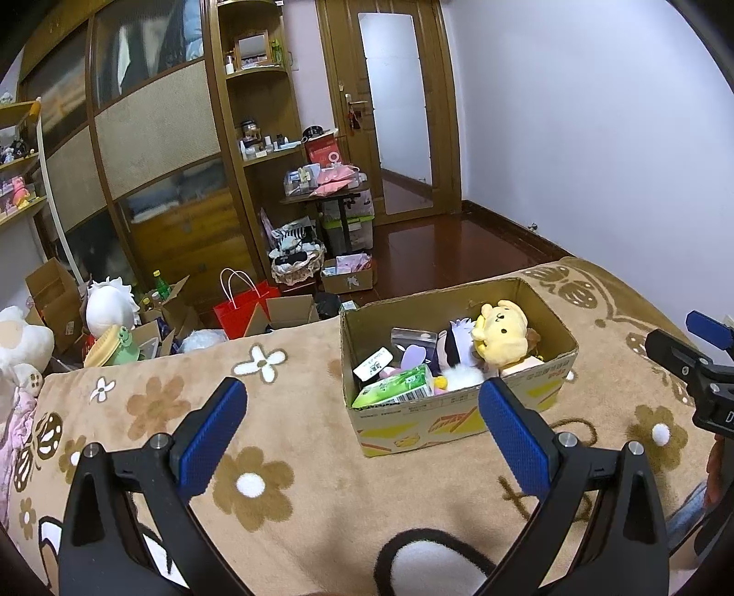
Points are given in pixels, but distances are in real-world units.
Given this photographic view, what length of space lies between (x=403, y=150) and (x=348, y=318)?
1.843 meters

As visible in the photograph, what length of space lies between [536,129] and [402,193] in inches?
43.22

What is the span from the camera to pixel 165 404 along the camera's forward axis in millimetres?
361

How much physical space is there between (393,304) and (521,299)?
173mm

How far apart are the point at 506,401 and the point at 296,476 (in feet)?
0.897

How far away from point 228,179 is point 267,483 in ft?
3.911

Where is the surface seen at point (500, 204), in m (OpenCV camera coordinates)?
(0.948, -0.642, 1.680)

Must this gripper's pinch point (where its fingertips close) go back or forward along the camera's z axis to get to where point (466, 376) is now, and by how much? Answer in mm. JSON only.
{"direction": "forward", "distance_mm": 155}

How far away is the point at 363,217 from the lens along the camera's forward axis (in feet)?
5.030

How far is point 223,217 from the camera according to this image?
47.29 inches

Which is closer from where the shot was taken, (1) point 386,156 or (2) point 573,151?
(2) point 573,151

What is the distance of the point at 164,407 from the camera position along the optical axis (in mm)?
354

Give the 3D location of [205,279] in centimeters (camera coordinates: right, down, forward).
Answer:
(-82.3, -10.1, 132.8)

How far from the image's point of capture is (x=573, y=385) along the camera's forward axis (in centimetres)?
28.2

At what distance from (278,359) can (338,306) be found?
2.339 feet

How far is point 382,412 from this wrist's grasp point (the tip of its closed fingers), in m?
0.109

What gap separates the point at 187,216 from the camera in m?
1.159

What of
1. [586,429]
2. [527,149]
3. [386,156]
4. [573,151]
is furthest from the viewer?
[386,156]

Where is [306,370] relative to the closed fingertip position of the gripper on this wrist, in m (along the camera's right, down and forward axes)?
(-0.081, 0.071, 0.271)

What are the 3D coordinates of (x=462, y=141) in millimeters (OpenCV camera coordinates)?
(772, -1199, 1814)

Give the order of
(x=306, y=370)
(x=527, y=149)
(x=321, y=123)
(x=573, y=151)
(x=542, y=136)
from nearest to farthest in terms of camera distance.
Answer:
(x=306, y=370), (x=573, y=151), (x=542, y=136), (x=527, y=149), (x=321, y=123)

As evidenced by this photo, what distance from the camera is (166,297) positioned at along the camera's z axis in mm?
969

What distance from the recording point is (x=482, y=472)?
0.773ft

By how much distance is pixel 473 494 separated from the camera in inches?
8.58

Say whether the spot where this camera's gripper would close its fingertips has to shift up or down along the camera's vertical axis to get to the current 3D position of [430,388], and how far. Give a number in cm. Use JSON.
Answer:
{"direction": "down", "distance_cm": 4.3}

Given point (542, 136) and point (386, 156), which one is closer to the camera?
point (542, 136)

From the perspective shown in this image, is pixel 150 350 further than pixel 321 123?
No
